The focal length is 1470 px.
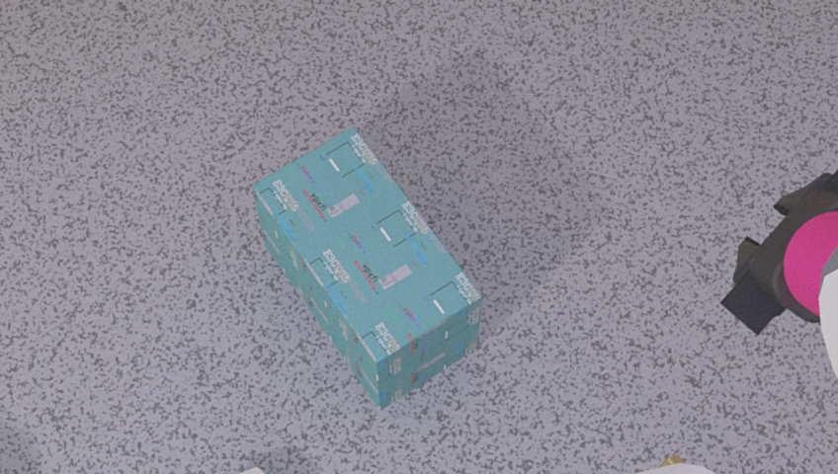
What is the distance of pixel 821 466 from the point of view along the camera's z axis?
833mm

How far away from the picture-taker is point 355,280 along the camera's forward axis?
794 millimetres

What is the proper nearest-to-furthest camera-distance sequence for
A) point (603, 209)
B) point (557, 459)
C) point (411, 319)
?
point (411, 319) < point (557, 459) < point (603, 209)

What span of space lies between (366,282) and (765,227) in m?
0.262

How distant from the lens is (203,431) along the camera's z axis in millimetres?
841

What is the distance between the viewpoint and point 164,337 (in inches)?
34.09

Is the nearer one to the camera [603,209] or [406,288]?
[406,288]

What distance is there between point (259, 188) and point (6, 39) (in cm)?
24.6

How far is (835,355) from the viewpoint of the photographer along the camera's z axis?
21.12 inches

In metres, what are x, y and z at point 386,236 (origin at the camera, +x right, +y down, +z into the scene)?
(-0.018, 0.000, 0.805)

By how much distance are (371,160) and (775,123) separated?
0.895 ft

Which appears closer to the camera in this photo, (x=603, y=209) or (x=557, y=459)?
(x=557, y=459)

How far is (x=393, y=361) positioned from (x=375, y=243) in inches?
2.59

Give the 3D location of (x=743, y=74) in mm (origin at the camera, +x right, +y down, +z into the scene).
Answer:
(208, -104, 943)

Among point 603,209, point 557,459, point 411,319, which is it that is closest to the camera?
point 411,319

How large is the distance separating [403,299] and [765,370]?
0.225 m

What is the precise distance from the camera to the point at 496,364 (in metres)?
0.859

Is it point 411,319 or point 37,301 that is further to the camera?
point 37,301

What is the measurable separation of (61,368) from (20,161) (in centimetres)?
14.2

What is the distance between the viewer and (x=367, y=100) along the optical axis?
93.5cm

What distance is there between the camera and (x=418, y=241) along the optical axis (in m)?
0.804

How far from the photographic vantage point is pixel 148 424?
843 millimetres

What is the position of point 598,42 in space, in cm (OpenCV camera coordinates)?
(11.6, -12.6, 95.3)
